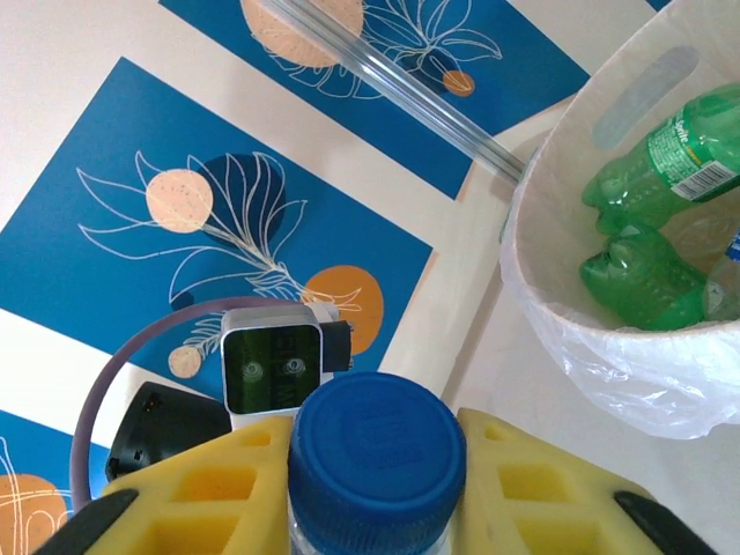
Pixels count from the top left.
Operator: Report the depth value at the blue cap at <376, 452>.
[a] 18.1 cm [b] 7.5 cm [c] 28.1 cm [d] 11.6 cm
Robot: [b]
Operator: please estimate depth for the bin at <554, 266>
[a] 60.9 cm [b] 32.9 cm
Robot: [b]
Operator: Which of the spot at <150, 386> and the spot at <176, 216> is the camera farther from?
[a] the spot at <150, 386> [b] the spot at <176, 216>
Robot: [b]
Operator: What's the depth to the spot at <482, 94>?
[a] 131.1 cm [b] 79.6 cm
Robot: [b]
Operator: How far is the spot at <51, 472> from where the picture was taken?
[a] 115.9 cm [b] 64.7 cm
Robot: [b]
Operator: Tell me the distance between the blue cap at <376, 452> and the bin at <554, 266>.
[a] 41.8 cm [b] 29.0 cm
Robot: [b]
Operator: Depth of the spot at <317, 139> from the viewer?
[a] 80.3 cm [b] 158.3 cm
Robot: [a]
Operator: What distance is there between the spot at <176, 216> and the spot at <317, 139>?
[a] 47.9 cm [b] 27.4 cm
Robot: [b]
